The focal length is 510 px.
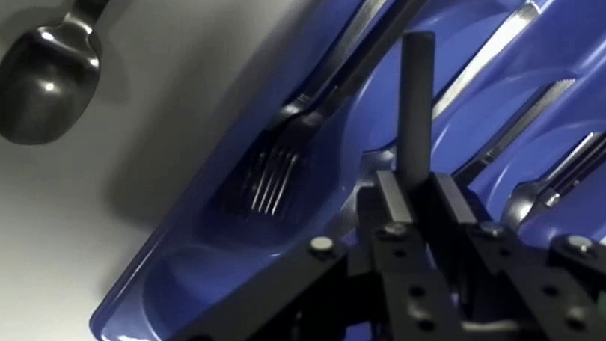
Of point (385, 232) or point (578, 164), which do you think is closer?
point (385, 232)

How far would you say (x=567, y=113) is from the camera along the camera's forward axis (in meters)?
0.327

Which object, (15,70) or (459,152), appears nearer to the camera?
(15,70)

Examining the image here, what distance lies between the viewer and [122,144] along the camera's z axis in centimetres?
27.8

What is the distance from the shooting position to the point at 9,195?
28.0 centimetres

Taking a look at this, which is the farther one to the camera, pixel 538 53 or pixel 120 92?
pixel 538 53

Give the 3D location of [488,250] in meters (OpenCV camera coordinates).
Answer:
(0.043, 0.018, 0.117)

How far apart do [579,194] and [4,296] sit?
38.8 cm

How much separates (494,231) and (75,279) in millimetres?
280

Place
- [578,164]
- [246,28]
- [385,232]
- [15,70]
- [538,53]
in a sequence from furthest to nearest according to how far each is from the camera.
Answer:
[578,164] > [538,53] > [246,28] > [15,70] > [385,232]

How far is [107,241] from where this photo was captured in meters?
0.314

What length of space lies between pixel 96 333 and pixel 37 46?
0.161 meters

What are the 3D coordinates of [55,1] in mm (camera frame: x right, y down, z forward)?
(-110, -76, 229)

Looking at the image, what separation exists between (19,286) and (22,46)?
16.3 centimetres

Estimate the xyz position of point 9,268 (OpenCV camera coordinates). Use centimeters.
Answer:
(-17.2, 5.7, 30.8)

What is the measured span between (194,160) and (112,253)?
8.2 centimetres

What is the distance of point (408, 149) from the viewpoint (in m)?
0.164

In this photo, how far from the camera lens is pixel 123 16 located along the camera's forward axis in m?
0.239

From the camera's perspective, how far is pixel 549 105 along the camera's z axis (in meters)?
0.323

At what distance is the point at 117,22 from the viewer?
240 millimetres

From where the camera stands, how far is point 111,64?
251 mm

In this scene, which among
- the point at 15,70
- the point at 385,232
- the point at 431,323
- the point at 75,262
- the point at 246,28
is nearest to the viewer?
the point at 431,323

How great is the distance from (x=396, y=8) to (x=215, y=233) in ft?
0.525
